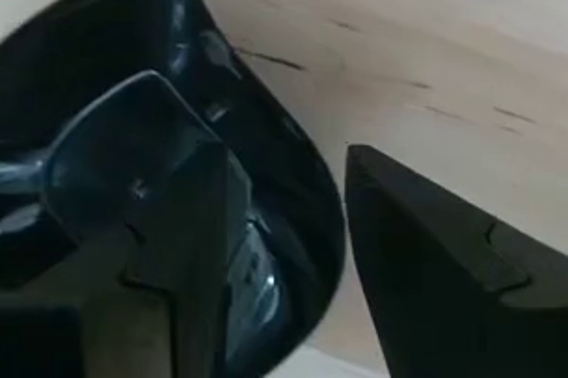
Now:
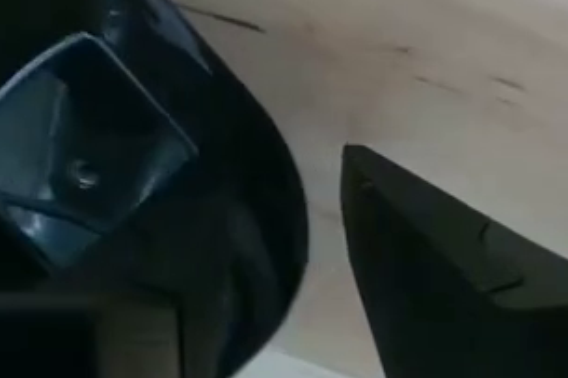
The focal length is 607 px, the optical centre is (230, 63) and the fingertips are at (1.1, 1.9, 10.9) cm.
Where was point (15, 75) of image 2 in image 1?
[89, 106]
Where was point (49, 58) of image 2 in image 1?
[118, 91]
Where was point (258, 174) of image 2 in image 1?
[300, 191]
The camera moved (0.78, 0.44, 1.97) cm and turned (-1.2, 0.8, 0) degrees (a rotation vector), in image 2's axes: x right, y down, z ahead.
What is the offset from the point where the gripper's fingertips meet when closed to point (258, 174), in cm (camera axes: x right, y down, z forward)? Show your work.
In image 1: (300, 191)
Lens distortion: small
With the camera's turn undone = (300, 191) rotated by (1.2, -0.8, 0) degrees = (291, 178)
Shift in x = 291 - 258 = 33 px
Pixels from centre = 291 - 230 = 61 px
Depth = (focal length * move right - pixels from centre * move ahead) / shift = (607 * 0.78 - 61 * 1.97) / 33 = (473.46 - 120.17) / 33 = 353.29 / 33 = 10.7 cm
Right of the camera = (x - centre x) * depth / focal length = (258 - 230) * 10.7 / 607 = 0.5 cm
Down from the camera = (y - centre y) * depth / focal length = (174 - 63) * 10.7 / 607 = 2.0 cm
From the fingertips = (right, down, depth) - fingertips = (0.5, 2.0, 10.7) - (1.1, 1.9, 10.9) = (-0.6, 0.1, -0.2) cm
Is that point where the fingertips would close? yes
